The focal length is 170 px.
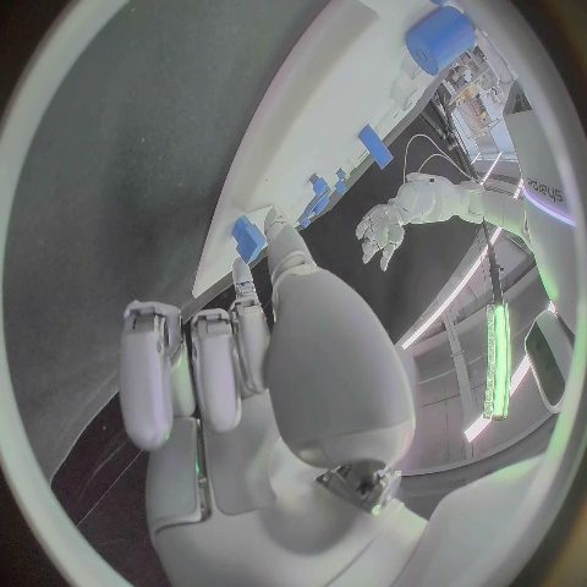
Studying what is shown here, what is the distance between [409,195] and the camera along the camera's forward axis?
1.007ft

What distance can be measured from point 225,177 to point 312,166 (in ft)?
0.238

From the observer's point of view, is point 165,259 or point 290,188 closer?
point 165,259

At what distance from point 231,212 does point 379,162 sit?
14.0 cm

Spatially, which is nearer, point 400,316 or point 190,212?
point 190,212

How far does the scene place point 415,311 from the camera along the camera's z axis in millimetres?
1134

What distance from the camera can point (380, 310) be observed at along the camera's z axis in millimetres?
1157

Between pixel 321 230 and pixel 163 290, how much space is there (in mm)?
973

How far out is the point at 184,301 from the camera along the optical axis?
0.527ft

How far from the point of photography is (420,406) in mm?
1849

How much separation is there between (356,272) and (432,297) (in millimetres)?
761

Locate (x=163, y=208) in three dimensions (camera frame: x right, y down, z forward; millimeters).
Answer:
(-59, -32, 61)

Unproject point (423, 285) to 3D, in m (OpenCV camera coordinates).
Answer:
(1.082, -0.046, 1.056)

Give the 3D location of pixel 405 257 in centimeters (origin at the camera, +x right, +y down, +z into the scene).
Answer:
(84.4, -20.4, 100.3)

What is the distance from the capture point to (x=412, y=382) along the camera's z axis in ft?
6.719

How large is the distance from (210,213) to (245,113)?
0.055m

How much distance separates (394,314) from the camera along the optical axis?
116.3 centimetres

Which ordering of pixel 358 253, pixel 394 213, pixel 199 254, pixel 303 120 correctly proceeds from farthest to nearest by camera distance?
pixel 358 253, pixel 394 213, pixel 199 254, pixel 303 120

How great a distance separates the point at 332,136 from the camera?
0.094 meters

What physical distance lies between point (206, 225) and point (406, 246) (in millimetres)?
1272

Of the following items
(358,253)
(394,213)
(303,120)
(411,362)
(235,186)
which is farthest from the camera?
(411,362)

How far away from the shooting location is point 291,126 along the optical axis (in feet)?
0.191
